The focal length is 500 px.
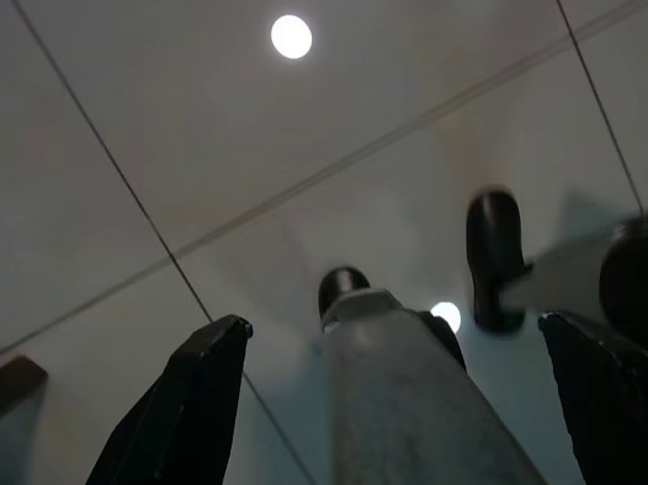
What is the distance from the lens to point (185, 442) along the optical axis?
7.7 cm

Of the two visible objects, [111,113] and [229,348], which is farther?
[111,113]

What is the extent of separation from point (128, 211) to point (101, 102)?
13.2cm

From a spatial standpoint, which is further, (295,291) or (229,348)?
(295,291)

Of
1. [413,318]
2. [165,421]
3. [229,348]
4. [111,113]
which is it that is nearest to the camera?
[165,421]

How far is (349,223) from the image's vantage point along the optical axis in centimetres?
63.5

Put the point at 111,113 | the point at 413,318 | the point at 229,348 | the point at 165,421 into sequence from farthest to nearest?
1. the point at 111,113
2. the point at 413,318
3. the point at 229,348
4. the point at 165,421

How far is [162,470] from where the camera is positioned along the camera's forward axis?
7.0 centimetres

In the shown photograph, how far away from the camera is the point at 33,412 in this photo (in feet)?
2.04

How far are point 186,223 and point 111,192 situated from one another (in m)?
0.10

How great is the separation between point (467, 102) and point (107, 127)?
0.44 meters

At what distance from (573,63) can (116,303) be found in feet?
2.14

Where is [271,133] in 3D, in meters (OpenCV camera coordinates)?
(-0.064, -0.134, 0.628)

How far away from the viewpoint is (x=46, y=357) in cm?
62.3

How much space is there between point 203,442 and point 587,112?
697 millimetres

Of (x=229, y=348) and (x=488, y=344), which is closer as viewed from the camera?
(x=229, y=348)

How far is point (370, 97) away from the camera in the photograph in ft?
2.07

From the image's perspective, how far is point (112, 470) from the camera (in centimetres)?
6.8

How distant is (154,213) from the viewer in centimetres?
62.3

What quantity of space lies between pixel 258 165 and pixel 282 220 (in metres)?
0.07

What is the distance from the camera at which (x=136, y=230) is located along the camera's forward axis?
0.63 meters

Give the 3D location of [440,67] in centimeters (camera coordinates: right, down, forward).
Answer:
(14.6, -22.0, 63.3)

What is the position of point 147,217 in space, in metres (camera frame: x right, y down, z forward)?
(-0.216, -0.030, 0.626)
